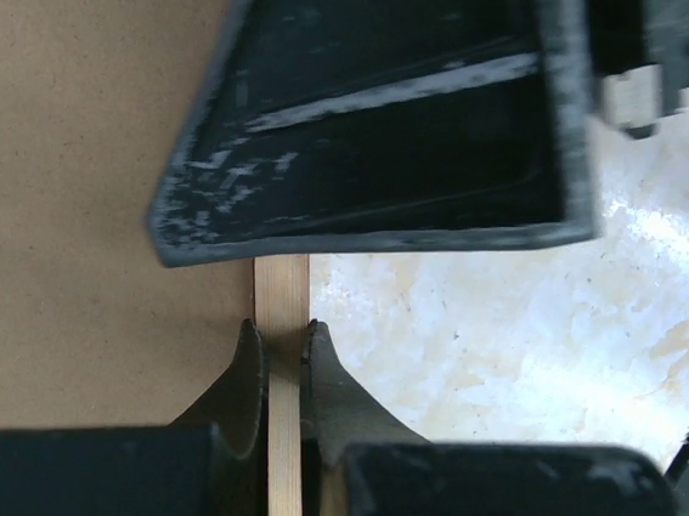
Q: Report the depth value at the spot at pixel (433,21). Tell me briefly.
A: It's 7.5 cm away.
Q: Which has the lower depth value, the spot at pixel (395,111) or the spot at pixel (140,74)? Tell me briefly.
A: The spot at pixel (395,111), it seems.
Q: The spot at pixel (61,231) or the spot at pixel (608,317): which one is farther away from the camera? Tell me briefly.
A: The spot at pixel (608,317) is the farther one.
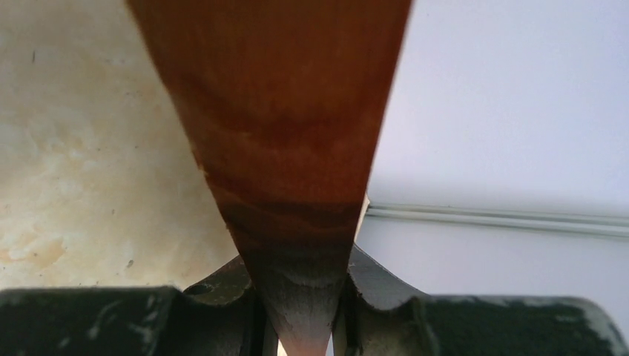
Q: Report the depth value at the spot at pixel (258,332). Tell me briefly.
A: It's 7.5 cm away.
Q: Which has the lower depth value, the spot at pixel (188,282) or the spot at pixel (461,176)? Tell me briefly.
A: The spot at pixel (188,282), it seems.
Q: The spot at pixel (460,15) or the spot at pixel (582,247): which one is farther away from the camera? Tell me briefly.
A: The spot at pixel (582,247) is the farther one.
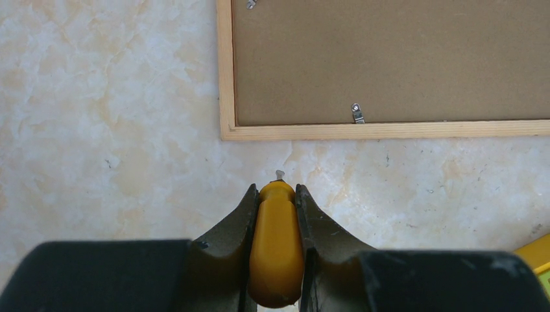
Q: Report the depth value at the spot at pixel (176,47). Tell me briefly.
A: It's 28.1 cm away.
Q: Which has the lower depth value, the spot at pixel (476,32) or the spot at pixel (45,286)? Tell me briefly.
A: The spot at pixel (45,286), it seems.
Q: The spot at pixel (410,220) or the spot at pixel (297,240): which one is farther away from the camera? Tell me briefly.
A: The spot at pixel (410,220) is the farther one.
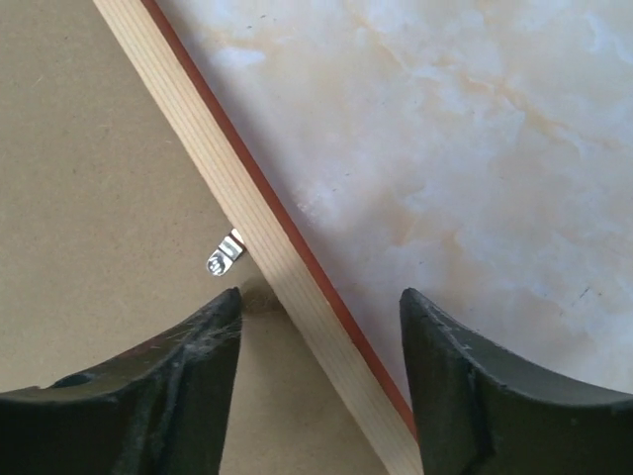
Q: Report the depth value at the spot at pixel (181,88). Tell me briefly.
A: It's 14.5 cm away.
Q: The spot at pixel (480,49) or the spot at pixel (124,252): which one is farther away from the camera? Tell me briefly.
A: The spot at pixel (124,252) is the farther one.
